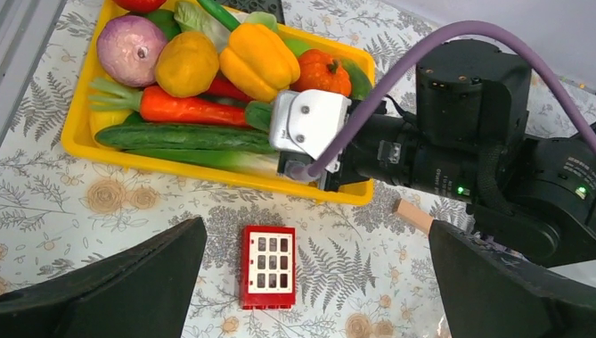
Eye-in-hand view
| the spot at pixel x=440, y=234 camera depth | 13 cm |
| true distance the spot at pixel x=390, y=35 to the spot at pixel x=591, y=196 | 55 cm |
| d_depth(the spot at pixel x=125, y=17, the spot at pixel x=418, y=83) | 17 cm |
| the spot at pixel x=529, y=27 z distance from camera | 77 cm |
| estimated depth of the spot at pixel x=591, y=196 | 23 cm |
